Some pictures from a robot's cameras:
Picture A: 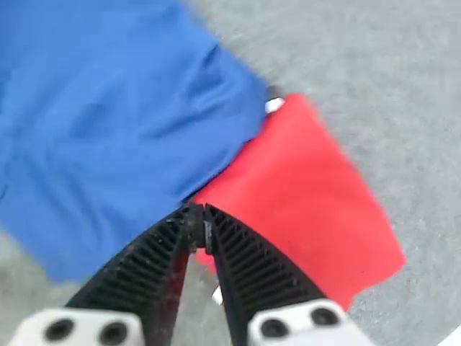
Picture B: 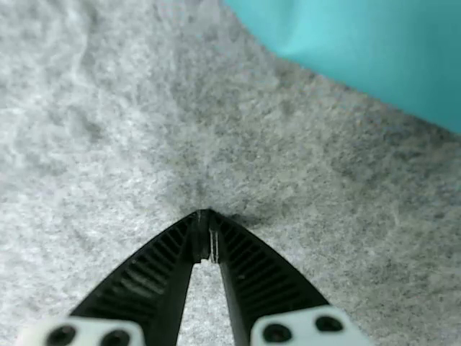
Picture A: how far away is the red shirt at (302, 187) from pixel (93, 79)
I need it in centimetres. 17.0
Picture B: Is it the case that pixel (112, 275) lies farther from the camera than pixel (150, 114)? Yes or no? no
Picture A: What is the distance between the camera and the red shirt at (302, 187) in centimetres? 24.9
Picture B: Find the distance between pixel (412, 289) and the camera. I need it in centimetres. 16.4
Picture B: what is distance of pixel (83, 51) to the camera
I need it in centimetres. 10.4
